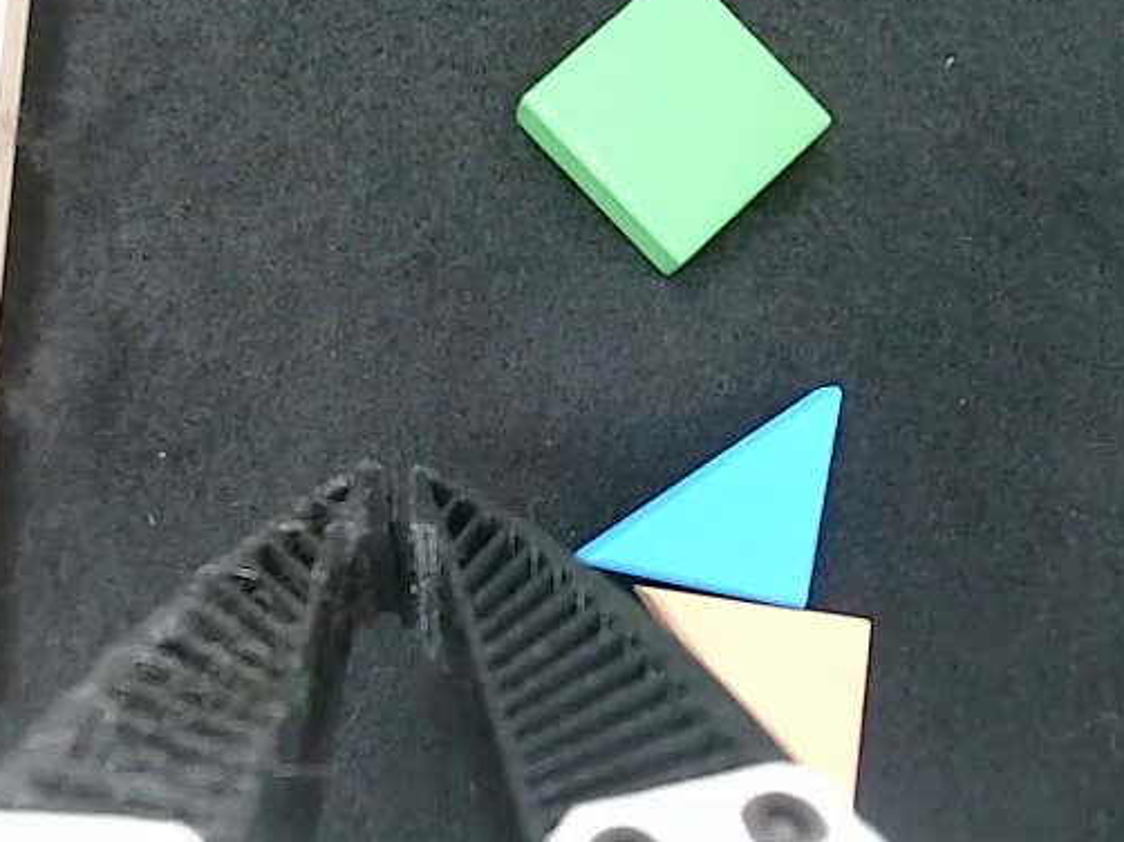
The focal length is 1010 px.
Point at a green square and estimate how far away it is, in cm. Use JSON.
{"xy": [670, 115], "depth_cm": 15.8}
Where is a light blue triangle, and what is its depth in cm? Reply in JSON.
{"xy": [735, 529], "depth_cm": 15.1}
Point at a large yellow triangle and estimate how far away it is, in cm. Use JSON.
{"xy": [793, 663], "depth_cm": 14.8}
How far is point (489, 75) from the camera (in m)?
0.165
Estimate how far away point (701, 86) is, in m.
0.160
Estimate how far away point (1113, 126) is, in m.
0.178
